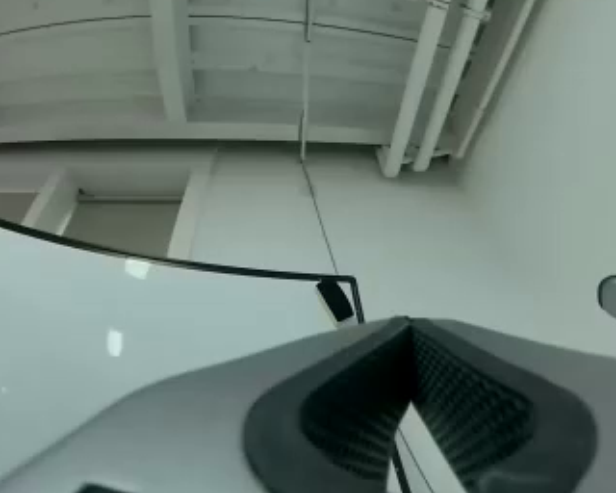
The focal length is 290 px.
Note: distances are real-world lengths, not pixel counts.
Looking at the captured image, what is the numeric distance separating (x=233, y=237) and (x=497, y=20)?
1.812 metres

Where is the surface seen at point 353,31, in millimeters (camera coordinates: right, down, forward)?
(174, -1137, 1283)

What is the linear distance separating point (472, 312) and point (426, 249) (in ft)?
1.249

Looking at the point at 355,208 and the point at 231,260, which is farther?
the point at 355,208

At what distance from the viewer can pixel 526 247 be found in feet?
3.744

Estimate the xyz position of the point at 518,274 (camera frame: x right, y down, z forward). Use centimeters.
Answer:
(102.3, 18.8, 121.0)

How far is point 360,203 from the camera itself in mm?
1522

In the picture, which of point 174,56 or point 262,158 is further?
point 262,158

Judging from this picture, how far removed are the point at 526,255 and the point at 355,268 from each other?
0.840 metres

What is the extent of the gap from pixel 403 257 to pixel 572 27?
1.343 metres

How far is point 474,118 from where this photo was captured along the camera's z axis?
1.315 m

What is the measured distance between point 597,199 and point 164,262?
4.683 feet

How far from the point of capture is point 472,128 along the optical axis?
1.352 m

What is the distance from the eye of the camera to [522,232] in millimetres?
1161

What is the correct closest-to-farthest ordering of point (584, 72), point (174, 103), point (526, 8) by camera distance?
point (584, 72), point (526, 8), point (174, 103)

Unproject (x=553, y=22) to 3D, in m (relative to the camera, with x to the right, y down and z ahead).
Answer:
(1.057, -1.008, 0.733)

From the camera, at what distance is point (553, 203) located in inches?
37.47

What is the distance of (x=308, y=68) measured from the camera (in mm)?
1409

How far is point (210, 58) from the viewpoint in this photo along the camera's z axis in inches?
55.73

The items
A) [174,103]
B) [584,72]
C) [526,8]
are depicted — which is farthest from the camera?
[174,103]

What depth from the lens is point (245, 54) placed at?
1.402 meters

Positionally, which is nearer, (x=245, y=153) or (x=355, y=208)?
(x=355, y=208)

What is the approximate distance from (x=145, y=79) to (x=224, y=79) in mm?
466
